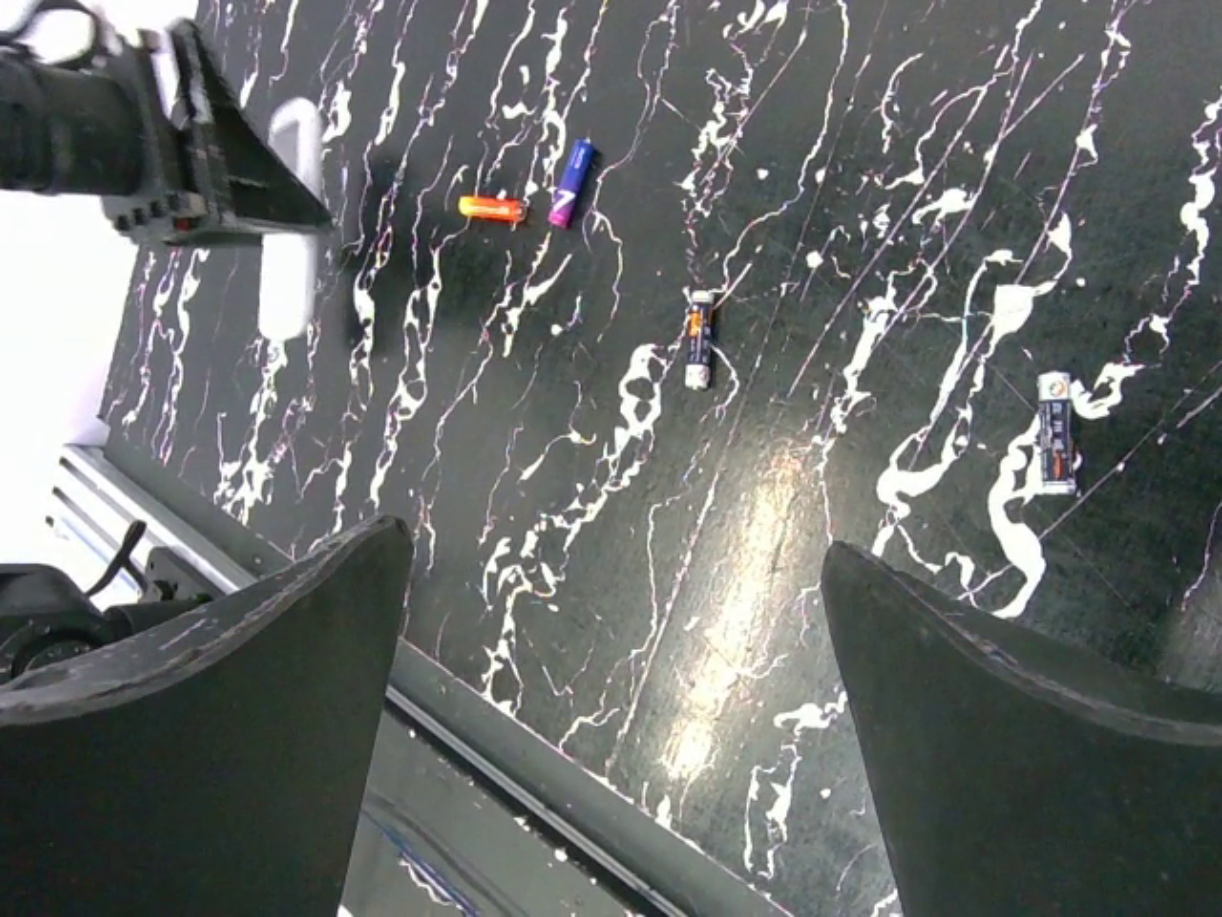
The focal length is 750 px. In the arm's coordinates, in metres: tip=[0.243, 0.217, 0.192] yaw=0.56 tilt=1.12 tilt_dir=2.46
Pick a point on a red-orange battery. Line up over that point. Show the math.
Red-orange battery: at (482, 209)
Going straight down, the gripper lands at: (867, 568)
Offset right in the image: about -0.190 m
Offset up in the image: about 0.197 m
Image right, in the arm's axes = (cos(yaw), sin(yaw)) = (cos(0.56), sin(0.56)) = (0.847, 0.531)
Image up, in the arm's axes = (-sin(yaw), cos(yaw)) = (-0.531, 0.847)
Move = offset right * image right + offset up * image up = -0.190 * (0.847, 0.531) + 0.197 * (-0.531, 0.847) = (-0.266, 0.066) m
New position = tip + move = (0.243, 0.217) + (-0.266, 0.066) = (-0.023, 0.283) m
Length of the move = sqrt((-0.266)^2 + 0.066^2) = 0.274 m
Lined up before moving (within 0.02 m)? 0.274 >= 0.02, so no
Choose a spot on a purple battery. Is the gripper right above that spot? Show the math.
Purple battery: at (583, 151)
Going straight down, the gripper lands at: (867, 568)
Offset right in the image: about -0.123 m
Offset up in the image: about 0.209 m
Image right, in the arm's axes = (cos(yaw), sin(yaw)) = (cos(0.56), sin(0.56)) = (0.847, 0.531)
Image up, in the arm's axes = (-sin(yaw), cos(yaw)) = (-0.531, 0.847)
Move = offset right * image right + offset up * image up = -0.123 * (0.847, 0.531) + 0.209 * (-0.531, 0.847) = (-0.215, 0.112) m
New position = tip + move = (0.243, 0.217) + (-0.215, 0.112) = (0.028, 0.329) m
Length of the move = sqrt((-0.215)^2 + 0.112^2) = 0.242 m
Lined up (within 0.02 m)? 0.242 >= 0.02, so no
